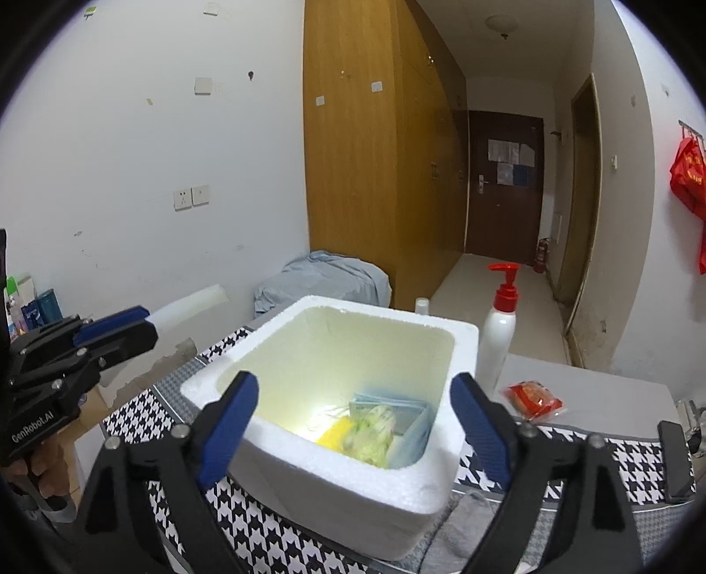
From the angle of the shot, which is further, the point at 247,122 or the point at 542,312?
the point at 542,312

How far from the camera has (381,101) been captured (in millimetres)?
1059

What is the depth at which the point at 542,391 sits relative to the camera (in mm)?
291

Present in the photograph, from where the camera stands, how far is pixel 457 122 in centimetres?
221.3

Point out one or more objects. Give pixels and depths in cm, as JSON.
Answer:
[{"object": "white foam box", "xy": [336, 477], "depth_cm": 10.1}, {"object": "green-and-yellow plastic bag", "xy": [366, 435], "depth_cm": 22.7}, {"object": "flat blue packet", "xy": [397, 415], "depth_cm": 24.5}, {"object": "small red packet", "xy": [534, 400], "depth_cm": 28.5}]

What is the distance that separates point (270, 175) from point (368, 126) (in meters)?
0.56

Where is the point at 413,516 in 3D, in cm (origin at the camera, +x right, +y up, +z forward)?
(2.5, -9.2, 8.6)

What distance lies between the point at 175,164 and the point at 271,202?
569 mm

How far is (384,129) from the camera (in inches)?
44.21

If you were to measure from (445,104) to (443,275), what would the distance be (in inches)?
63.74

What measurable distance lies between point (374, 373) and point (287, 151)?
1.40m

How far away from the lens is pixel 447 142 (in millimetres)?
1937

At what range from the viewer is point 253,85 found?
0.95 m

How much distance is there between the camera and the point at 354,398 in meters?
0.27

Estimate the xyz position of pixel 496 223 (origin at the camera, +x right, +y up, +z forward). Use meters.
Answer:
(1.883, 1.021, 3.107)

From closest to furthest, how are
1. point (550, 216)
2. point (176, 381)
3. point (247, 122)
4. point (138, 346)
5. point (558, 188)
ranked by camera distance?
point (138, 346)
point (176, 381)
point (247, 122)
point (558, 188)
point (550, 216)

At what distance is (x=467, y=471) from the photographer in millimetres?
233
